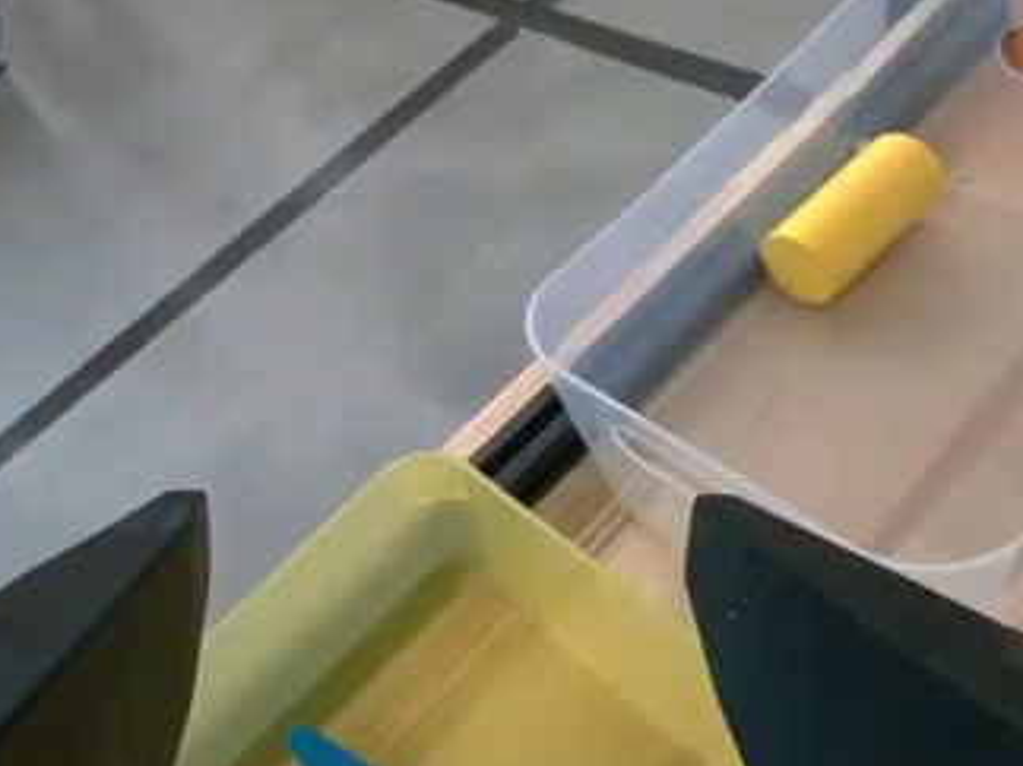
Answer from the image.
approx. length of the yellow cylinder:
69 millimetres
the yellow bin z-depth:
308 millimetres
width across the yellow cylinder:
31 millimetres
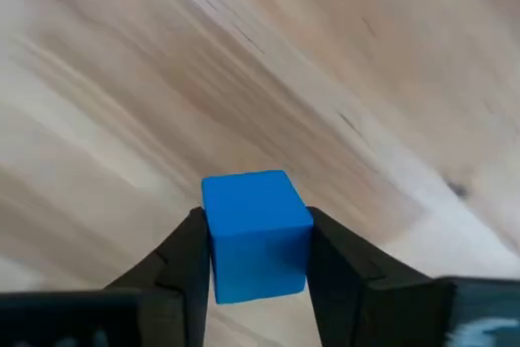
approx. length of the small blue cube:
40 millimetres
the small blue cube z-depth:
88 millimetres
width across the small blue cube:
28 millimetres
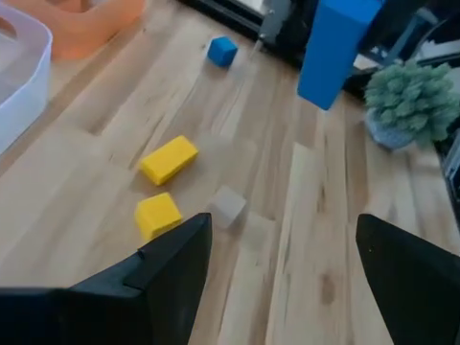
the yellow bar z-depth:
331 millimetres
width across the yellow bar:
32 millimetres
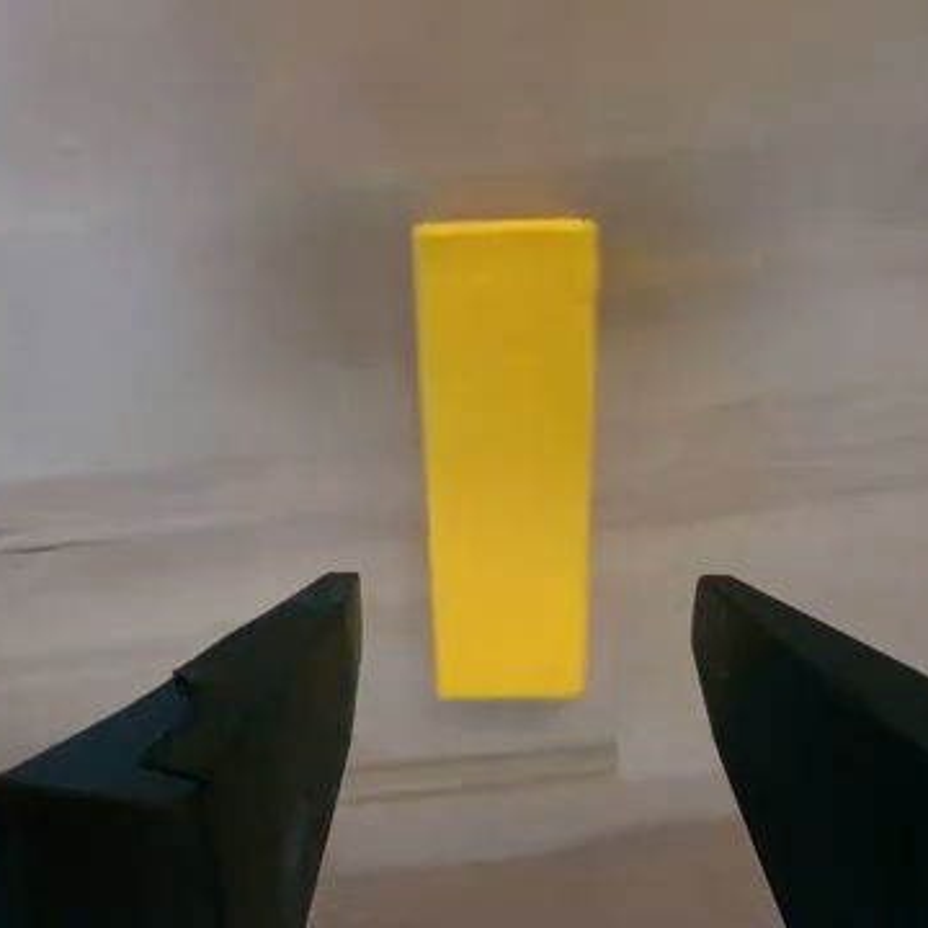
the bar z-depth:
143 millimetres
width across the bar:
29 millimetres
